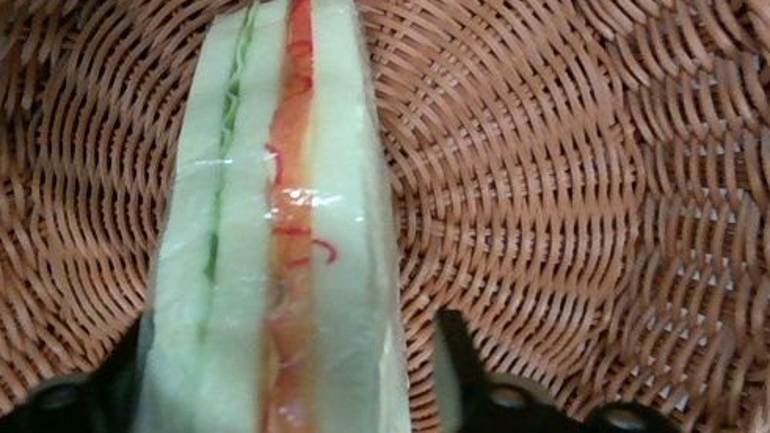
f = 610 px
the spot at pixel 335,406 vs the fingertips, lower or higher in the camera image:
lower
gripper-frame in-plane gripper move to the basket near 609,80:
9.6 centimeters to the right, then 6.4 centimeters up
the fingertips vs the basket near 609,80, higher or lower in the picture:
lower
